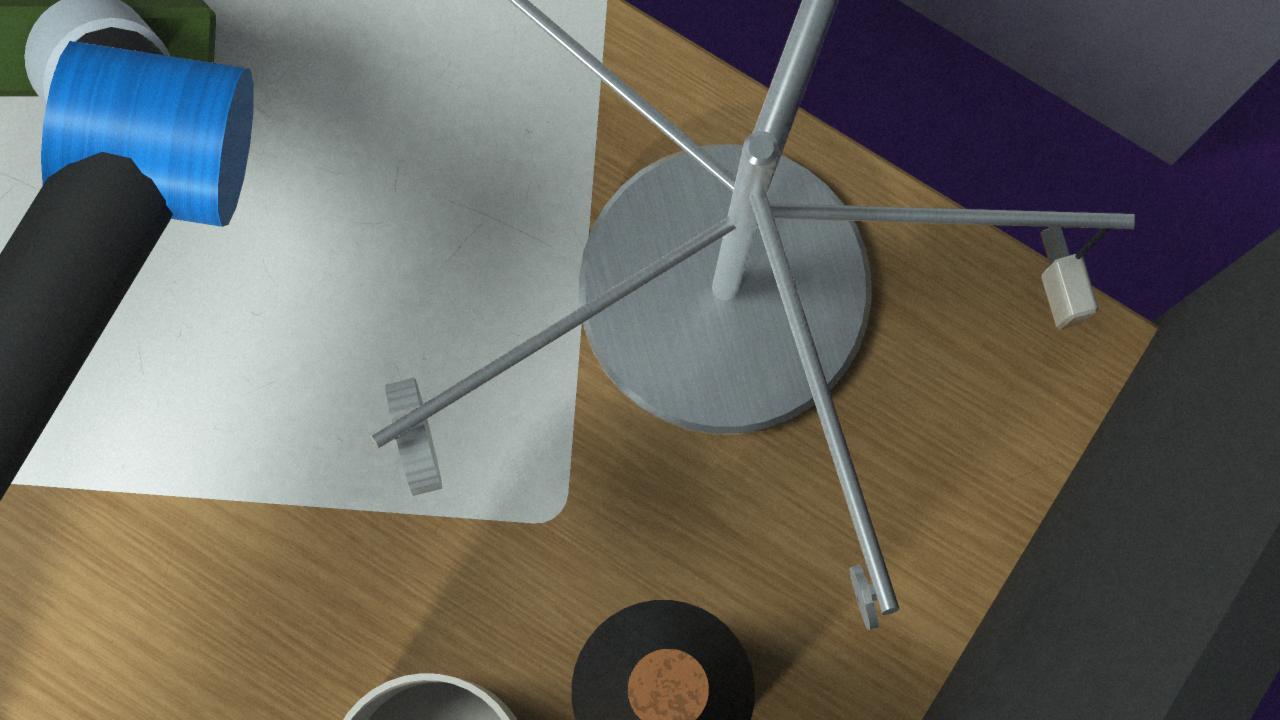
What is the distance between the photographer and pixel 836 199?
1.33 meters

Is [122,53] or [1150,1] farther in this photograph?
[1150,1]

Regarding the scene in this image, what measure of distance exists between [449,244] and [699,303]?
12.7 centimetres

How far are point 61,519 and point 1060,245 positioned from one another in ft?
1.63

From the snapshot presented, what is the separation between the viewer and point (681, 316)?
1.32 metres

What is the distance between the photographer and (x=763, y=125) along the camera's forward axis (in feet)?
3.48

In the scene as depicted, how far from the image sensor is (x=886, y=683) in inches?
51.59

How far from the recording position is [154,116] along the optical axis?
101.9 centimetres

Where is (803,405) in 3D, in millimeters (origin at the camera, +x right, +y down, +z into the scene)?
(79, 22, 1314)

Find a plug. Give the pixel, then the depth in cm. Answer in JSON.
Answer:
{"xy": [1066, 282], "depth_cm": 119.1}

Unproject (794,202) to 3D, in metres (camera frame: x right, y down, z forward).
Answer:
(0.075, -0.077, 1.326)

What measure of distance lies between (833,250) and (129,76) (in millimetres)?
417

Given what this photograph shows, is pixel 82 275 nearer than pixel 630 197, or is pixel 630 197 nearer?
pixel 82 275

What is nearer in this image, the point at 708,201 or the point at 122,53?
the point at 122,53

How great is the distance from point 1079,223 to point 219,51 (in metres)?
0.47

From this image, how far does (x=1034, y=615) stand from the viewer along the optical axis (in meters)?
1.13

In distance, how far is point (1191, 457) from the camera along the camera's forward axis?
971 millimetres

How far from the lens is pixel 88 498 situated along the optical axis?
131.9 centimetres
